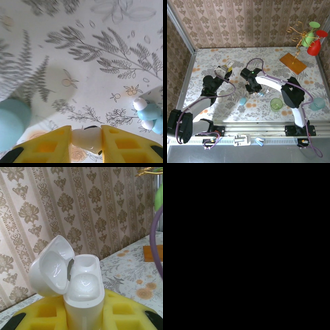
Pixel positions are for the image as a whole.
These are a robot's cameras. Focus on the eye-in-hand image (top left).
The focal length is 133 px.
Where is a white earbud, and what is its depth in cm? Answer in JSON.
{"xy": [84, 136], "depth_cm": 8.6}
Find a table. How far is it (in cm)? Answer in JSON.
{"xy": [87, 51], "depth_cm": 11.8}
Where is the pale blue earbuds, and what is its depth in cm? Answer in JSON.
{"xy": [152, 113], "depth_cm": 12.2}
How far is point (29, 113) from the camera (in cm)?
14.0
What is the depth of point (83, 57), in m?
0.12
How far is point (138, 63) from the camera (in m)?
0.12
